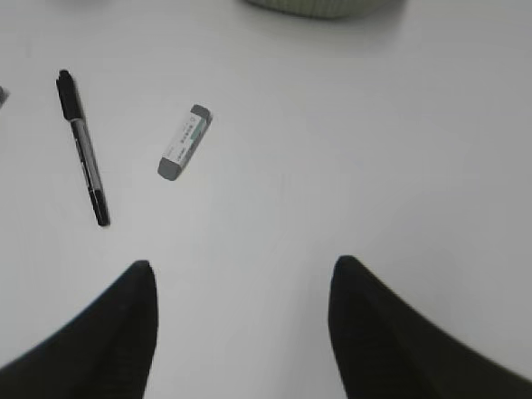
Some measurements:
1. Quick one: fingertip distance to the pen seen at (x=73, y=115) (centimeters)? Number only.
28.9
